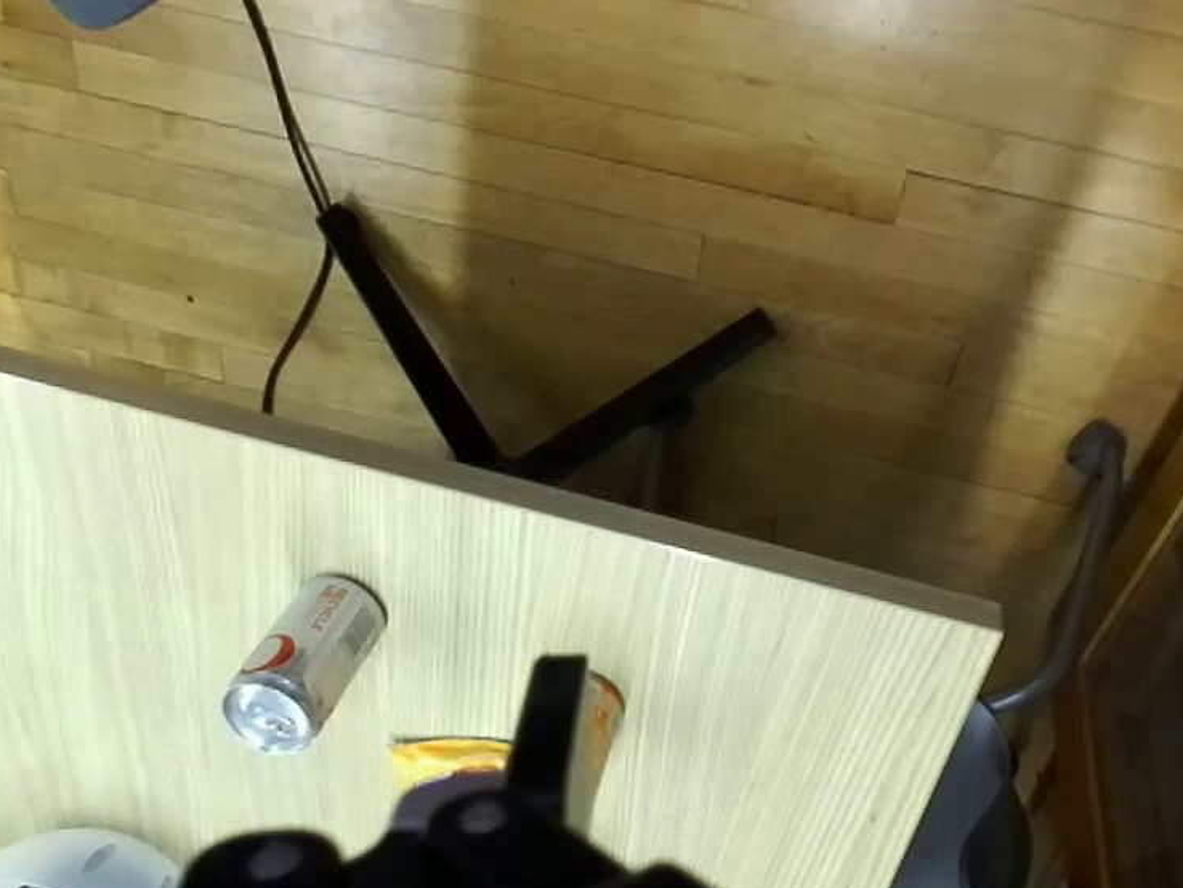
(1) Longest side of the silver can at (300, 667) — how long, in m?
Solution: 0.108 m
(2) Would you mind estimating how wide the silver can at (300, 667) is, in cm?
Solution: 5.2 cm
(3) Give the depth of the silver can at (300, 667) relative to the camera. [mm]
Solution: 646 mm
